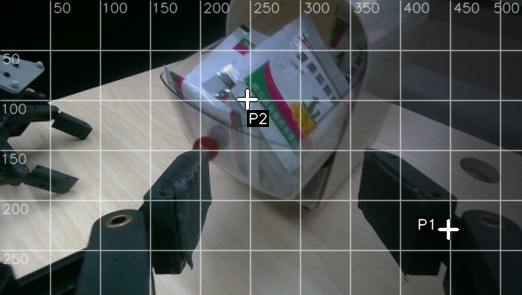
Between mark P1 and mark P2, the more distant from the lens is mark P2.
